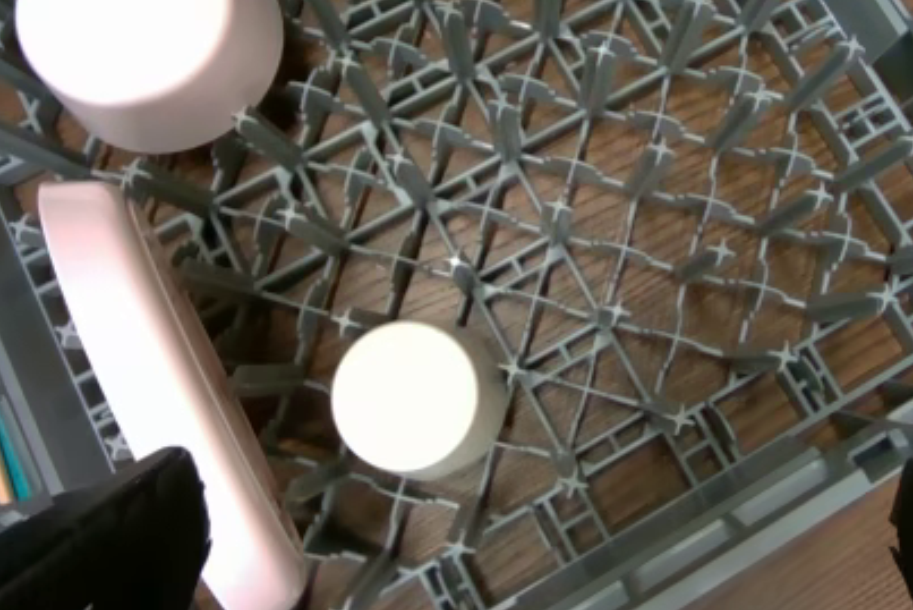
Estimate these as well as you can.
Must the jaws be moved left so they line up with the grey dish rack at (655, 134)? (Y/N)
N

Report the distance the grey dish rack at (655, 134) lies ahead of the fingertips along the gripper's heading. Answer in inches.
Estimated 12.3in.

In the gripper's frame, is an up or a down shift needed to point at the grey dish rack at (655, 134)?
It's down.

